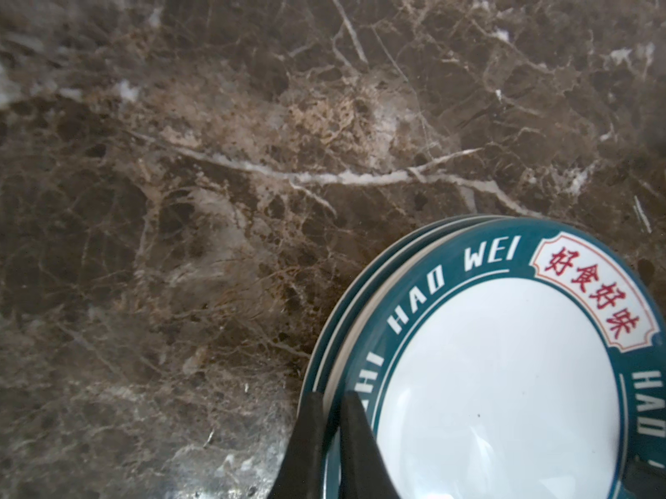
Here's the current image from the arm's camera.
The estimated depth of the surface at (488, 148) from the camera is 0.159 meters.
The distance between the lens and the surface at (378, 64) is 0.144 meters.
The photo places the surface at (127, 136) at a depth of 0.115 meters.
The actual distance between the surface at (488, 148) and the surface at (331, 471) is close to 0.164 meters.
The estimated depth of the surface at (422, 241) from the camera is 0.109 meters.
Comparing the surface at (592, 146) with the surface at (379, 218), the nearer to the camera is the surface at (379, 218).
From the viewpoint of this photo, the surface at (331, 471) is 0.086 meters away.
